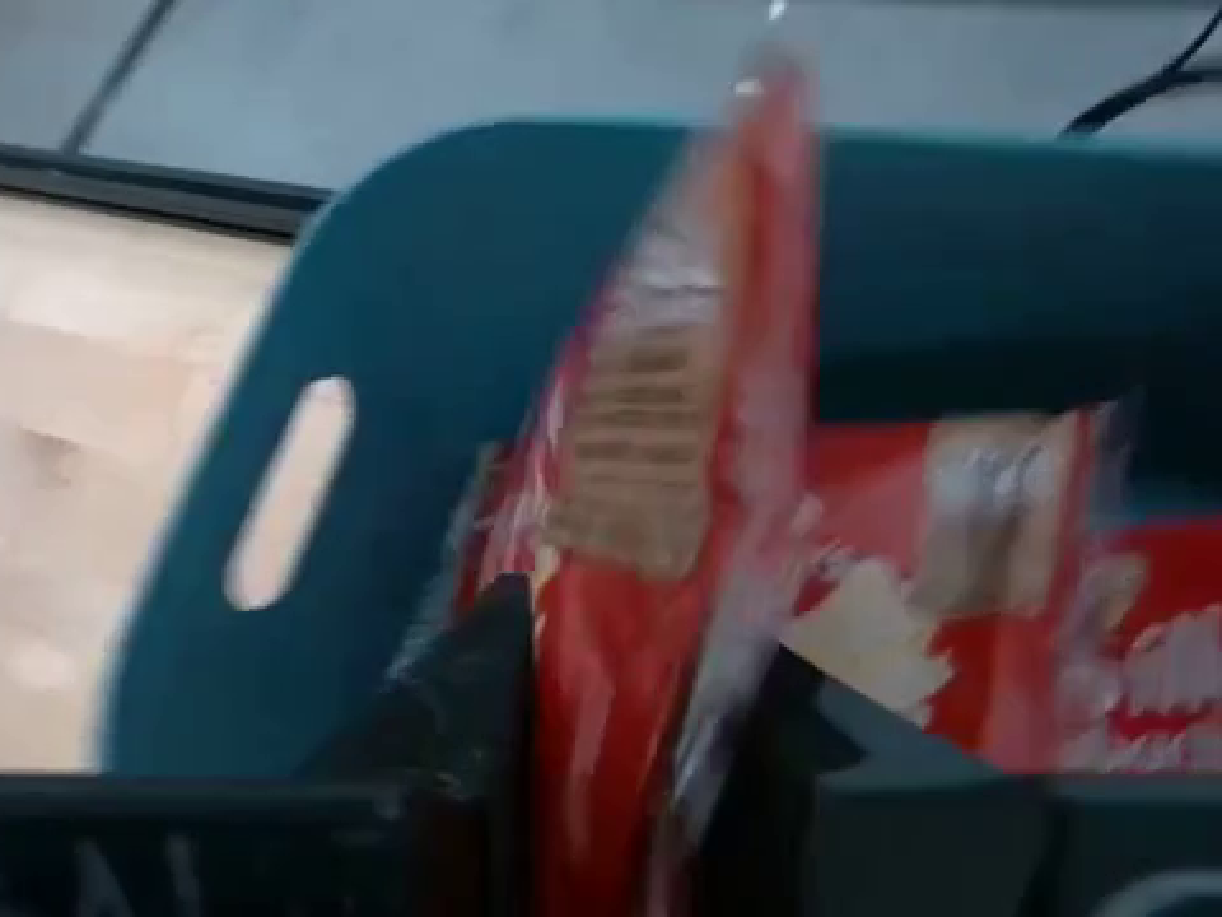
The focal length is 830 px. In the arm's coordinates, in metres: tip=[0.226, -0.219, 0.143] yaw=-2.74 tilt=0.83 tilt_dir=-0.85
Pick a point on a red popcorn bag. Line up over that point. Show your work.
Red popcorn bag: at (660, 485)
Where the gripper would land: (702, 724)
Error right in the picture ≈ 0.017 m, after correcting for the viewing angle (in raw pixels, the point is left of the landing spot)
Error up in the picture ≈ 0.001 m
Picture right, in the arm's axes = (cos(yaw), sin(yaw)) = (cos(-2.74), sin(-2.74)) = (-0.920, -0.391)
Picture up, in the arm's axes = (-sin(yaw), cos(yaw)) = (0.391, -0.920)
Move = error right × picture right + error up × picture up = 0.017 × (-0.920, -0.391) + 0.001 × (0.391, -0.920) = (-0.015, -0.008) m
Goal = tip + move = (0.226, -0.219) + (-0.015, -0.008) = (0.211, -0.227) m
Distance to move = √((-0.015)² + (-0.008)²) = 0.017 m
Lined up before the move (within 0.02 m)? 0.017 < 0.02, so yes
